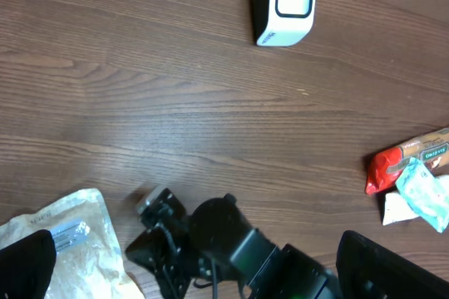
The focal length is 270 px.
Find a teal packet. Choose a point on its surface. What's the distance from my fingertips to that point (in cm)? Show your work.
Where the fingertips would meet: pixel (189, 245), depth ≈ 9.5 cm
Teal packet: pixel (421, 191), depth ≈ 52.0 cm
Ahead = object depth − fingertip depth = 52.0 − 9.5 = 42.5 cm
Right of the fingertips ≈ 44.8 cm
Down from the fingertips ≈ 4.7 cm
Total distance = √(ahead² + right² + down²) = √(42.5² + 44.8² + 4.7²) = 61.9 cm
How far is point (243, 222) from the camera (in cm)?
25.4
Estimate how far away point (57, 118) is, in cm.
39.8
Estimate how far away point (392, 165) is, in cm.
51.2
